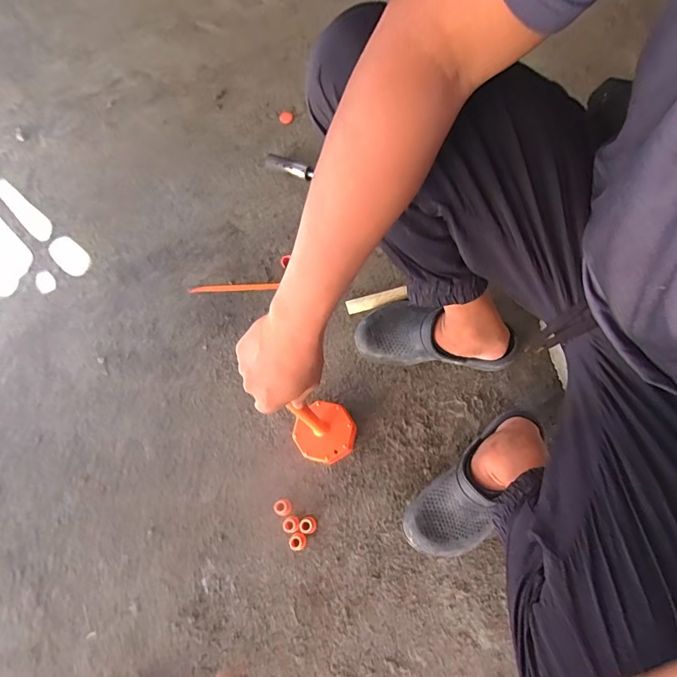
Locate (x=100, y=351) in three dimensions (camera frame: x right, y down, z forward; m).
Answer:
(-0.445, 0.031, 0.856)

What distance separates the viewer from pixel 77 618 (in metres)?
0.706

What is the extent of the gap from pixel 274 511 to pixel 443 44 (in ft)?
2.198

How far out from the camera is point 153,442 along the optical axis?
0.788m

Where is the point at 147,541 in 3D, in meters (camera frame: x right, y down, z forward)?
(-0.320, 0.349, 0.734)

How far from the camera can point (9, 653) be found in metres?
0.700

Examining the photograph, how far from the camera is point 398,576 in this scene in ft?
2.170

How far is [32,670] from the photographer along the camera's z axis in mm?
685

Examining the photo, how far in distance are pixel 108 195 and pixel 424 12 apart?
88.9cm

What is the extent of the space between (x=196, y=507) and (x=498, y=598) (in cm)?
52.8

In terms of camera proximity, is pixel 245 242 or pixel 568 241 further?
pixel 245 242

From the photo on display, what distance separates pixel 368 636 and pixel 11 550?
24.48 inches

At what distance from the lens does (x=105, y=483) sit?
77.2 cm

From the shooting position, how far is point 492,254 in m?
0.448

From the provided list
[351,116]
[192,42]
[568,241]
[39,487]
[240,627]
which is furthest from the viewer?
[192,42]

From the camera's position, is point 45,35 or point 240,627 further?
point 45,35

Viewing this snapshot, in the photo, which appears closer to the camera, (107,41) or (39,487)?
(39,487)

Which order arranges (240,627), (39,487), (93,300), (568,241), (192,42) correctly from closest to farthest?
(568,241), (240,627), (39,487), (93,300), (192,42)

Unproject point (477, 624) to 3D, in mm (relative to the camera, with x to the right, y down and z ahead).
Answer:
(221, 455, 622)

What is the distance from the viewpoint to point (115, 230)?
93.7cm

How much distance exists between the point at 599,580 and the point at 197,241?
2.858 ft

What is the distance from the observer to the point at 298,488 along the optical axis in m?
0.734

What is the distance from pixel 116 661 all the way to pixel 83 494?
27.3cm
